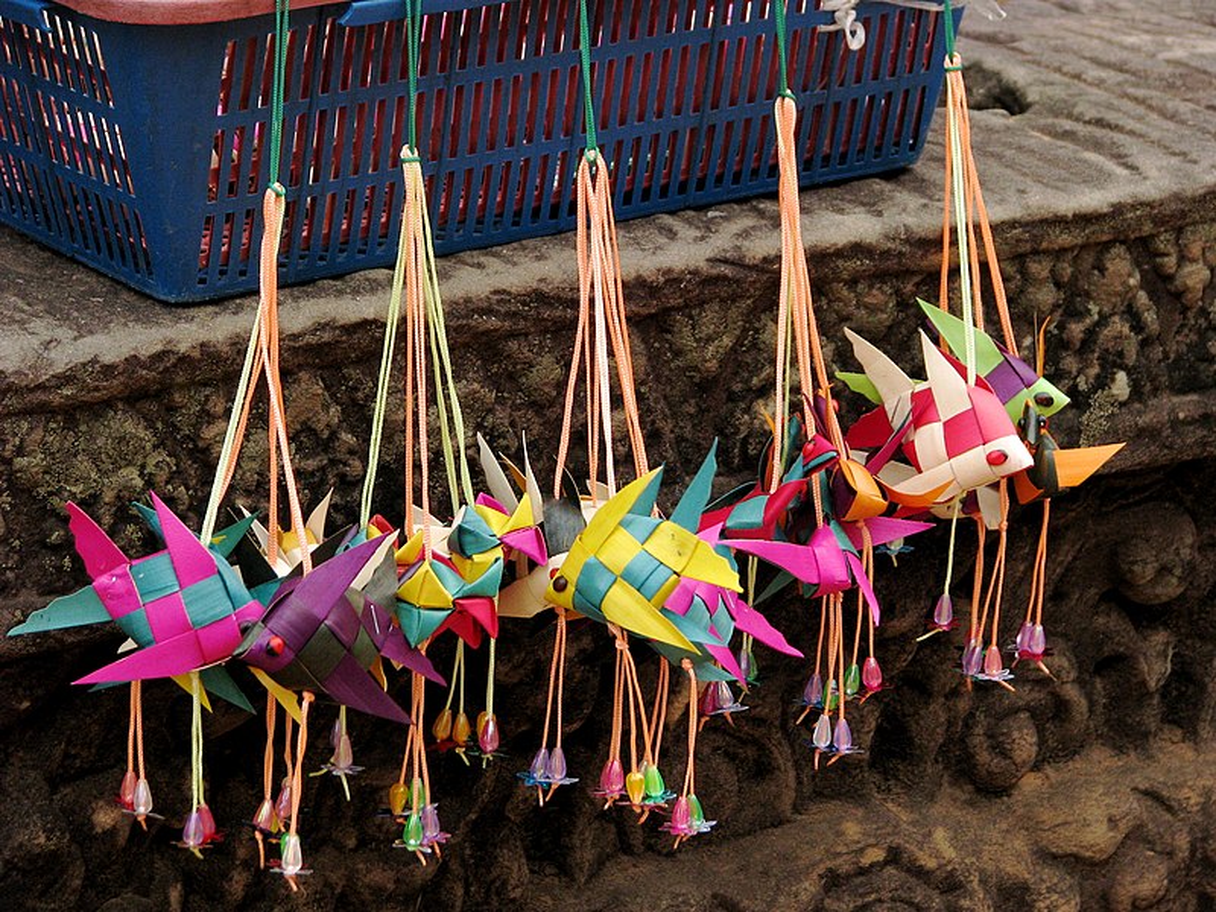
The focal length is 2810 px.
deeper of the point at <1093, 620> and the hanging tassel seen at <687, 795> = The point at <1093, 620>
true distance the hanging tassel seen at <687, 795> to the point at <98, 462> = 0.3 m
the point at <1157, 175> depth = 1.4 m
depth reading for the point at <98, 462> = 1.2 m
